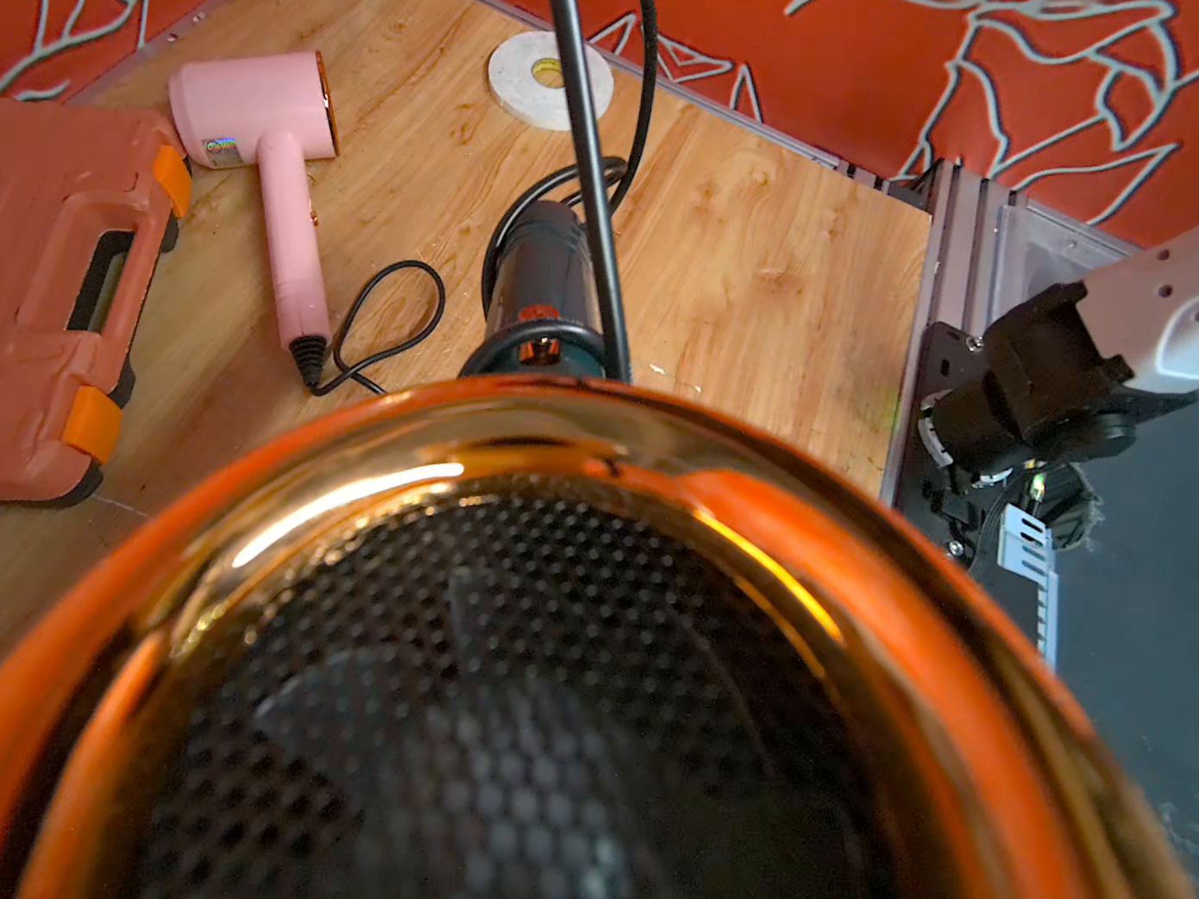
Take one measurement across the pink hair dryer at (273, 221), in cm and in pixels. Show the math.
True size ≈ 23.0 cm
Endpoints: (242, 59), (302, 373)
Apparent size = √((302 - 242)² + (373 - 59)²) = 320 px
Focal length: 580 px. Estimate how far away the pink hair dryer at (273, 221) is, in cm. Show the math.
Depth = focal length × true size / apparent size = 580 × 23.0 / 320 = 41.7 cm
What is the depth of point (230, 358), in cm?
40.8
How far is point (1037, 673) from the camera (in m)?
0.068
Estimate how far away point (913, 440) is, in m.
0.446
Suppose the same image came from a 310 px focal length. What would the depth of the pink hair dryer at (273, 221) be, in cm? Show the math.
Depth = focal length × true size / apparent size = 310 × 23.0 / 320 = 22.3 cm
